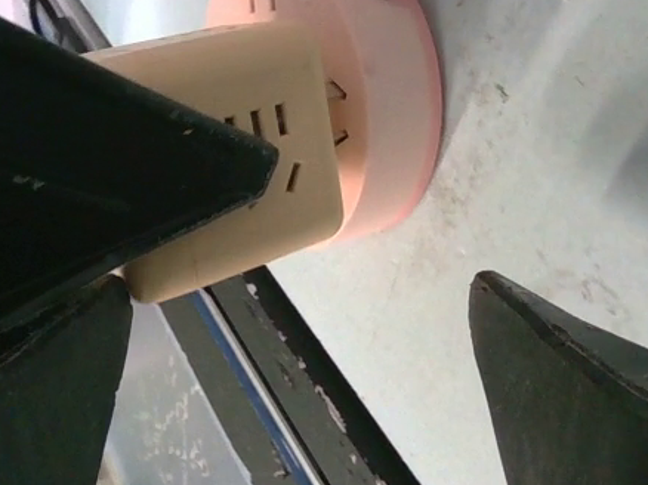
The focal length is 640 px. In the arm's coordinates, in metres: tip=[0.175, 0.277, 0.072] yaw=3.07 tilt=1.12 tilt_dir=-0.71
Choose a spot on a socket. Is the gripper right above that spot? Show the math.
Socket: at (392, 45)
Where the gripper would land: (490, 230)
Gap right in the image ≈ -0.019 m
Gap up in the image ≈ 0.051 m
Image right, in the arm's axes = (cos(yaw), sin(yaw)) = (cos(3.07), sin(3.07)) = (-0.997, 0.072)
Image up, in the arm's axes = (-sin(yaw), cos(yaw)) = (-0.072, -0.997)
Move = gap right × image right + gap up × image up = -0.019 × (-0.997, 0.072) + 0.051 × (-0.072, -0.997) = (0.015, -0.052) m
Goal = tip + move = (0.175, 0.277) + (0.015, -0.052) = (0.190, 0.225) m
Length of the move = √(0.015² + (-0.052)²) = 0.054 m
Lined up (within 0.02 m)? 0.054 ≥ 0.02, so no
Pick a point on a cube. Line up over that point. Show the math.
Cube: at (295, 133)
Where the gripper would land: (490, 230)
Gap right in the image ≈ -0.013 m
Gap up in the image ≈ 0.032 m
Image right, in the arm's axes = (cos(yaw), sin(yaw)) = (cos(3.07), sin(3.07)) = (-0.997, 0.072)
Image up, in the arm's axes = (-sin(yaw), cos(yaw)) = (-0.072, -0.997)
Move = gap right × image right + gap up × image up = -0.013 × (-0.997, 0.072) + 0.032 × (-0.072, -0.997) = (0.011, -0.033) m
Goal = tip + move = (0.175, 0.277) + (0.011, -0.033) = (0.186, 0.244) m
Length of the move = √(0.011² + (-0.033)²) = 0.035 m
Already lined up (within 0.02 m)? 0.035 ≥ 0.02, so no
